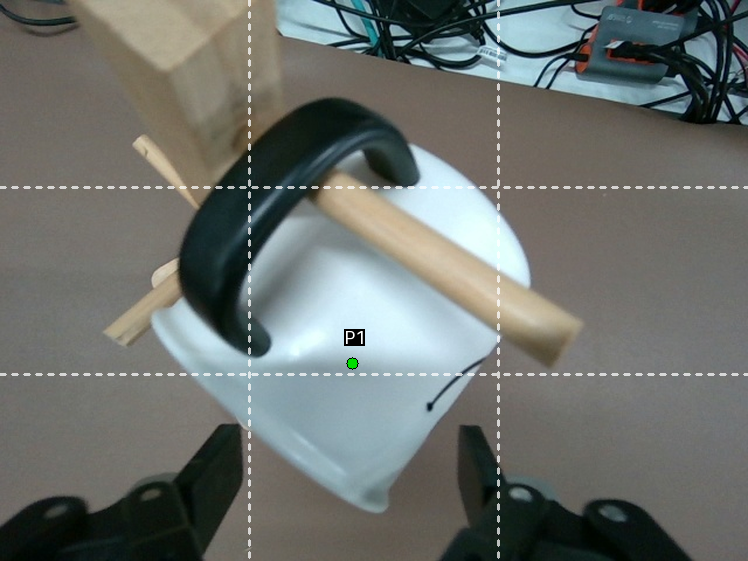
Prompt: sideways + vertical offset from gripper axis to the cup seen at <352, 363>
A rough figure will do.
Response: 0cm right and 5cm up, roughly.

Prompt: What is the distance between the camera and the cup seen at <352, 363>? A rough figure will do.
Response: Close to 11cm.

